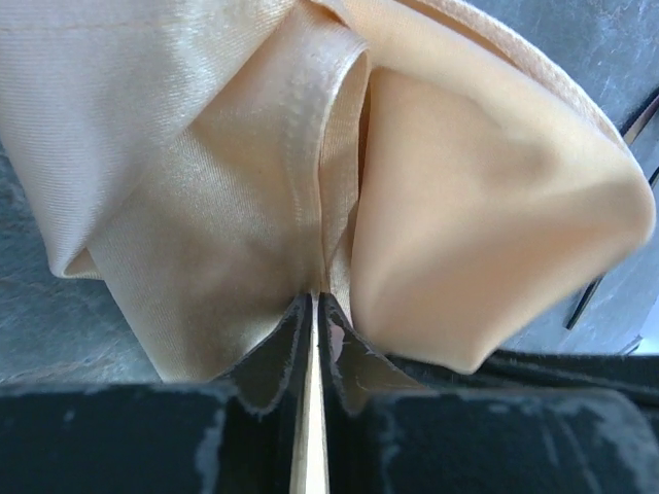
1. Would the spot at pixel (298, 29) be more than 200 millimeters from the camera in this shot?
no
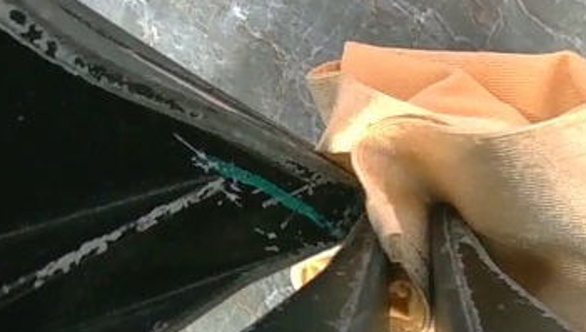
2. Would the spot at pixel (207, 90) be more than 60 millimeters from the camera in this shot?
yes
